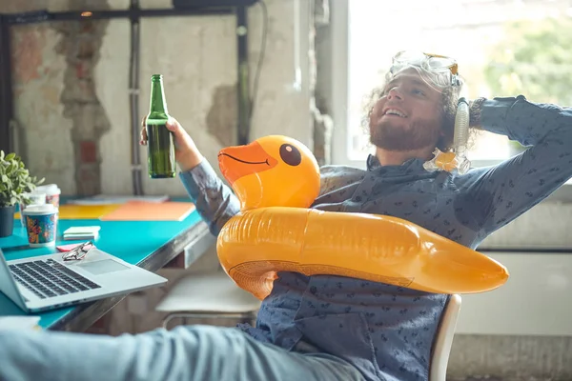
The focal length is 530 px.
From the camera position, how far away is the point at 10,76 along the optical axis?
2395mm

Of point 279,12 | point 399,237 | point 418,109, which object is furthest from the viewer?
point 279,12

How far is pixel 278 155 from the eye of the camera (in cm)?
135

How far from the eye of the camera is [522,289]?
207 centimetres

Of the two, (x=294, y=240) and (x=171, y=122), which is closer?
(x=294, y=240)

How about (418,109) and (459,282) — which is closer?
(459,282)

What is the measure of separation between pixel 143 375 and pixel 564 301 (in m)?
1.78

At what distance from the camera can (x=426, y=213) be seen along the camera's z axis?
130cm

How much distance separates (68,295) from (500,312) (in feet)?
5.53

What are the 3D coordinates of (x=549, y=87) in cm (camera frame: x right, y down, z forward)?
(113, -44, 226)

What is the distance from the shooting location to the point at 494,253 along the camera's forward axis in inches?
83.0

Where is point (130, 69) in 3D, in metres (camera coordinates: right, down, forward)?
(-0.68, -0.53, 2.32)

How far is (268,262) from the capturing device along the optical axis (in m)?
1.24

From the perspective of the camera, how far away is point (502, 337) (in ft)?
7.25

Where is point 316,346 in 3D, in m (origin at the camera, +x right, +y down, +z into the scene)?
(0.07, 0.35, 1.17)

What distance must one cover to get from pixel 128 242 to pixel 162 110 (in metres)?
0.40

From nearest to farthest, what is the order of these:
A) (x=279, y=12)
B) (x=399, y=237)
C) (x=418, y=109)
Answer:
(x=399, y=237) → (x=418, y=109) → (x=279, y=12)

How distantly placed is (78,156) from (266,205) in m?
1.42

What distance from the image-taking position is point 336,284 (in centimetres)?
124

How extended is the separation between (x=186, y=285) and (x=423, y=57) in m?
1.16

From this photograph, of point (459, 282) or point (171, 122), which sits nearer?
point (459, 282)

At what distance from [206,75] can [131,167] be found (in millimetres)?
535

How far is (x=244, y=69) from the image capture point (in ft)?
7.35
